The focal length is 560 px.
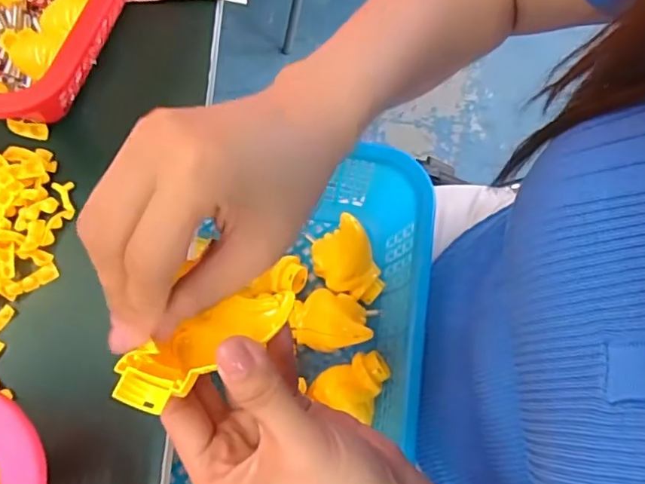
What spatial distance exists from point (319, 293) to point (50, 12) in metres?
0.284

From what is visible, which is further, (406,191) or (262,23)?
(262,23)

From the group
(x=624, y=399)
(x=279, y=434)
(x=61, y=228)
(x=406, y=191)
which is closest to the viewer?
(x=624, y=399)

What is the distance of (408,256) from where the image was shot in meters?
0.443

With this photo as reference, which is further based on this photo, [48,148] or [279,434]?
[48,148]

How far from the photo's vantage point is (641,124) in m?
0.209

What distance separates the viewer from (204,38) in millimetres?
422

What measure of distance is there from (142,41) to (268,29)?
1.003 meters

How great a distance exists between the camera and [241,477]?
9.28 inches

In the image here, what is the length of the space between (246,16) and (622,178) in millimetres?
1261

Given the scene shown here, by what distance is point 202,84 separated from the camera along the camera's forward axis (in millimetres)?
436

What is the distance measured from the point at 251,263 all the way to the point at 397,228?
271mm

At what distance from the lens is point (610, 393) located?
20.0 centimetres

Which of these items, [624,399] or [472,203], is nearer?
[624,399]

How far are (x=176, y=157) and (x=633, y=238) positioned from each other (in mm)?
163

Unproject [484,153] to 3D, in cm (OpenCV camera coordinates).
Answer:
(36.7, -20.1, 127.8)

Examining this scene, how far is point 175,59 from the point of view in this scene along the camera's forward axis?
42.2 centimetres

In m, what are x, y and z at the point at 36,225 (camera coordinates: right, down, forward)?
(-0.179, -0.010, 0.347)

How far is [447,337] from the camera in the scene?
425 millimetres

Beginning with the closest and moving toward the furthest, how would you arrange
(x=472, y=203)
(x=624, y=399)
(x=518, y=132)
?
1. (x=624, y=399)
2. (x=472, y=203)
3. (x=518, y=132)

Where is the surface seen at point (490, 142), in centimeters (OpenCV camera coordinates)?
(38.9, -23.1, 130.0)

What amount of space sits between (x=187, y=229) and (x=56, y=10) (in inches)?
11.04

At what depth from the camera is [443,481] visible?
15.98 inches
